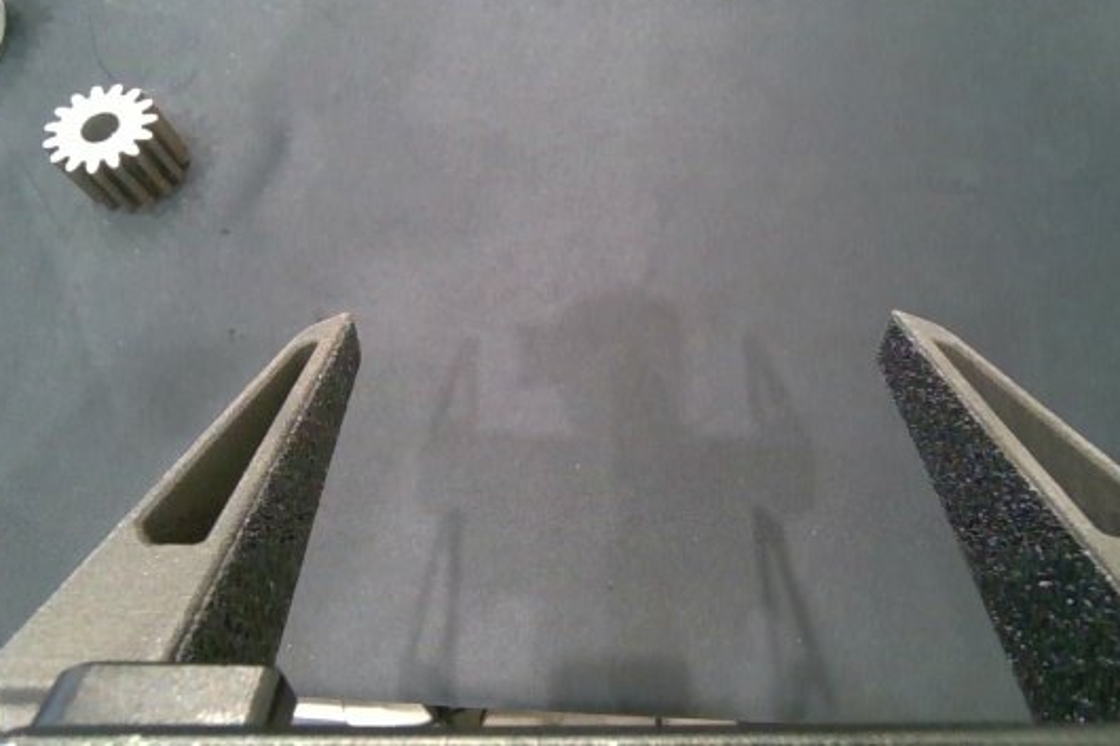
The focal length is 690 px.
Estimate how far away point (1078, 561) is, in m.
0.076
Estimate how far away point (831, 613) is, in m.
0.214
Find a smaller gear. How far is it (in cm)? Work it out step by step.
Position in the image: (117, 151)
Edge pixels: (74, 181), (162, 114)
Size in pixels = sqrt((162 - 74)**2 + (181 - 114)**2) = 111 px
Physical size ~ 4.1 cm
Distance = focal length * physical size / size in pixels = 690 * 4.1 / 111 = 25.5 cm
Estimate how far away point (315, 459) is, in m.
0.103
